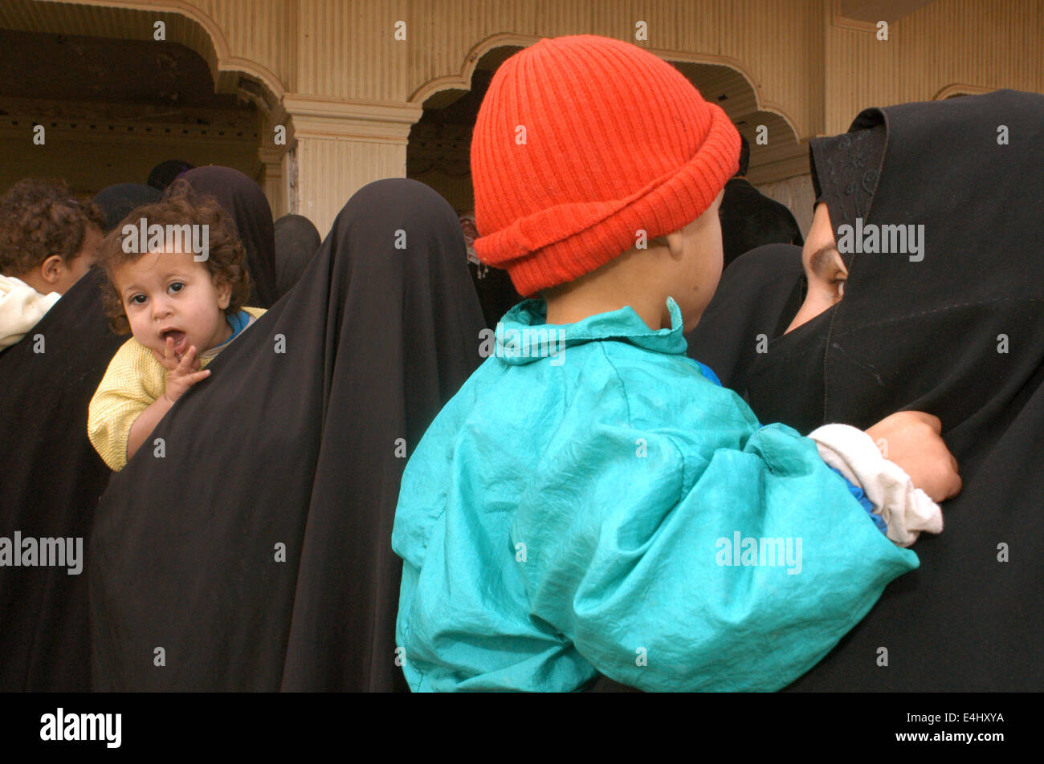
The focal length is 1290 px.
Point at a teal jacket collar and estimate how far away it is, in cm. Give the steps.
Position in the image: (559, 337)
Opposite edges: (494, 335), (682, 329)
Size in the image = √((682 − 494)² + (335 − 329)²) = 188 px
Real size ≈ 13.9 cm
Distance = focal length × real size / size in the image = 1290 × 13.9 / 188 = 95.4 cm
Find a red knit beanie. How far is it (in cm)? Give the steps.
Position in the image: (590, 158)
Opposite edges: (477, 218), (700, 97)
Size in the image = √((700 − 477)² + (218 − 97)²) = 254 px
Real size ≈ 19.1 cm
Distance = focal length × real size / size in the image = 1290 × 19.1 / 254 = 97.0 cm
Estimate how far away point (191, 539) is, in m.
1.26
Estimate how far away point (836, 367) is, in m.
0.95
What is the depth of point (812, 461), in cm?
81.8
